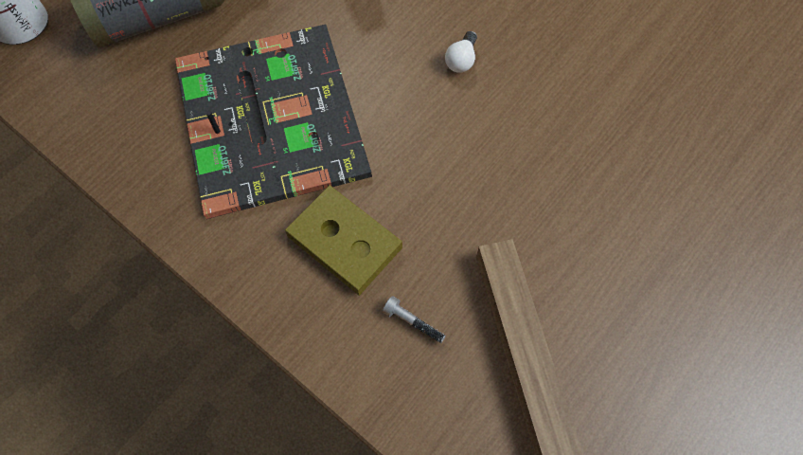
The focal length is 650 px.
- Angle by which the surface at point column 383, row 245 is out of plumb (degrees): 90
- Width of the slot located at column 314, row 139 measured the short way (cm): 0.9
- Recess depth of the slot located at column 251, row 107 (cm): 0.7
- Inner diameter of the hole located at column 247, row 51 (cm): 1.0
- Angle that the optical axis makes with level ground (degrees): 66
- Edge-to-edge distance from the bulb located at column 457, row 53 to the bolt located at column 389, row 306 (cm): 22.0
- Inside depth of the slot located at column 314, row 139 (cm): 0.4
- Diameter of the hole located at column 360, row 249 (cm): 1.6
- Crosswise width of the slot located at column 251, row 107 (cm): 1.4
